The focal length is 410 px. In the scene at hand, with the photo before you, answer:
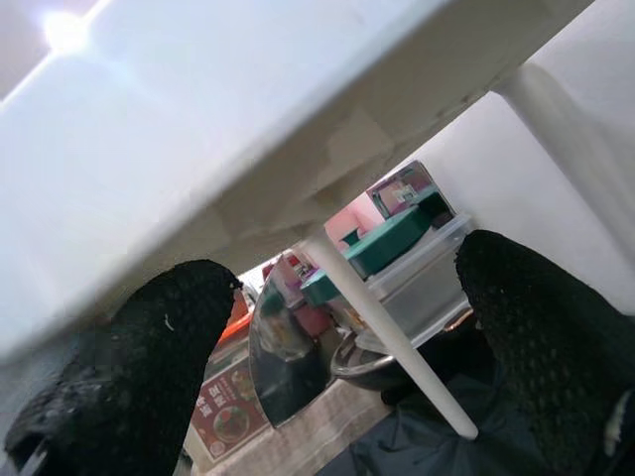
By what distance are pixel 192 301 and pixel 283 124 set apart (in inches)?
1.52

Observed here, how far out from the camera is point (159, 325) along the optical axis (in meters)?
0.068

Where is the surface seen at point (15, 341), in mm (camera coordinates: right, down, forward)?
(-53, 18, 69)

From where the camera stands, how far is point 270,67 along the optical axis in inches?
2.48

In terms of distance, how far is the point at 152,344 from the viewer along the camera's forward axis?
0.213 ft

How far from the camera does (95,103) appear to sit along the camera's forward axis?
0.068 meters

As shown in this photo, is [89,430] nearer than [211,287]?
Yes

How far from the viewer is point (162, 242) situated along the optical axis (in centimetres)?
7.1

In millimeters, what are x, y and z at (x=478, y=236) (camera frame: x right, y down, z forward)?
(40, 0, 101)

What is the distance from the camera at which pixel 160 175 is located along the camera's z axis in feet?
0.219

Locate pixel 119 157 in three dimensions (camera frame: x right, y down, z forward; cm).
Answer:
(-3.4, -1.3, 6.7)

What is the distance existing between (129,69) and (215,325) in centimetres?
5.3

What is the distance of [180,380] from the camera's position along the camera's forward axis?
2.75 inches

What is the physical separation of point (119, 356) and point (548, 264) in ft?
0.266

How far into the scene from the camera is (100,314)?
0.249ft

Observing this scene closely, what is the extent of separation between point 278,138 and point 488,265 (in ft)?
0.176

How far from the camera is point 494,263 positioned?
0.085m

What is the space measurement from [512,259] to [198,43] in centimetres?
7.3

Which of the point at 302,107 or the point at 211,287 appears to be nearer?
the point at 302,107
